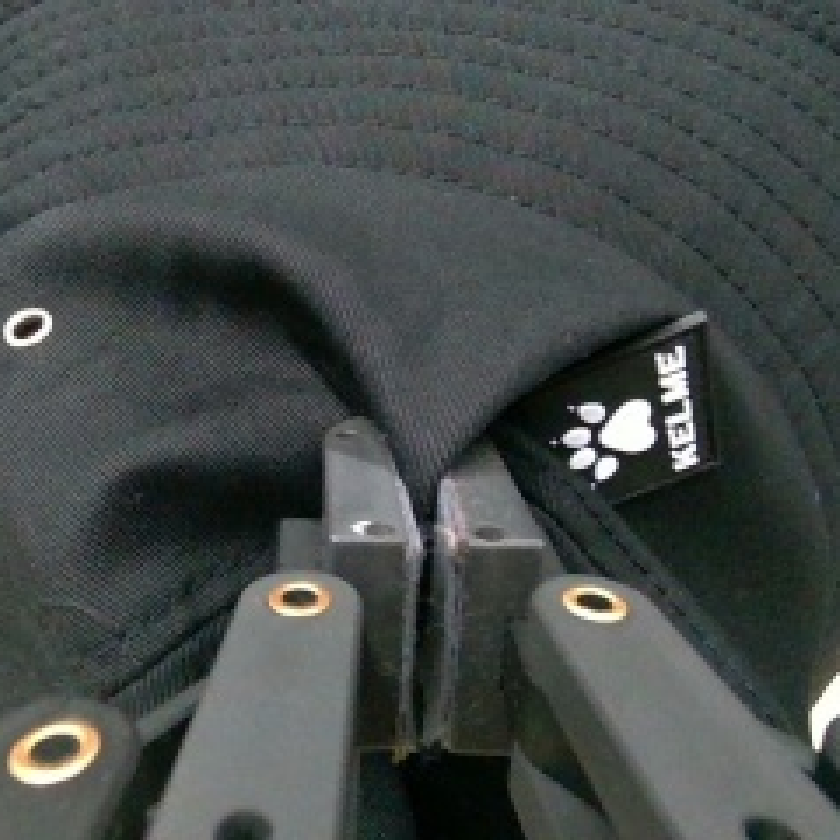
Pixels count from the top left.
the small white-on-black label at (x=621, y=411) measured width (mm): 20
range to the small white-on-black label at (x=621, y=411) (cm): 9.6
